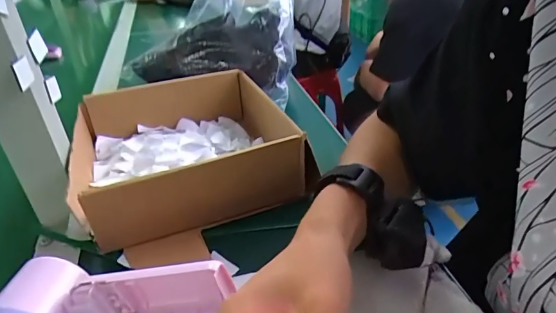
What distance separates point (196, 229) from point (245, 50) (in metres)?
0.269

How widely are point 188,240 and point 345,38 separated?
52.16 inches

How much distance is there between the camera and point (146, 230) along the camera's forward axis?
0.350m

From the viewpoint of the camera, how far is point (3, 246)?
1.311 m

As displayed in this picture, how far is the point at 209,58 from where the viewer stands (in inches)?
21.67

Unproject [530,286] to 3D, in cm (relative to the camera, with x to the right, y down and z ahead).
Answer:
(14.8, 7.6, 23.1)

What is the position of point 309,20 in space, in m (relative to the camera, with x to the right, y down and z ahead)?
(0.109, -0.466, 1.353)

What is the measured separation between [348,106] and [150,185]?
1.049 m

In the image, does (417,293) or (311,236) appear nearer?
(311,236)

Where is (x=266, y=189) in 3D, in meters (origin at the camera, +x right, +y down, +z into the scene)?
(-0.011, 0.032, 0.380)

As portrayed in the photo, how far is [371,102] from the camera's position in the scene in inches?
50.59

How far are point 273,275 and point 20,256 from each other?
144.6 cm

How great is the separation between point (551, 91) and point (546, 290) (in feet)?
0.362

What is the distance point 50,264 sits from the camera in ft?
0.924

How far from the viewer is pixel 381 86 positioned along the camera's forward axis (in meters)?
1.295

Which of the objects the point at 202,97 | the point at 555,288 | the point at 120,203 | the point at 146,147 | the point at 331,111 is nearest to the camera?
the point at 555,288

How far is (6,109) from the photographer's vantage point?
0.325m

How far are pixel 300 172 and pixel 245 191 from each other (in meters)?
0.057

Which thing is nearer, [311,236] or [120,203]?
[311,236]

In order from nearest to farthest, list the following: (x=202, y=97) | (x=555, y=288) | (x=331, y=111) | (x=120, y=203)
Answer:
(x=555, y=288) < (x=120, y=203) < (x=202, y=97) < (x=331, y=111)

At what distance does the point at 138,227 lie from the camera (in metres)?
0.343

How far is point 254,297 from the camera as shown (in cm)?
21.0

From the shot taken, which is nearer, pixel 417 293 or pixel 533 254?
pixel 533 254
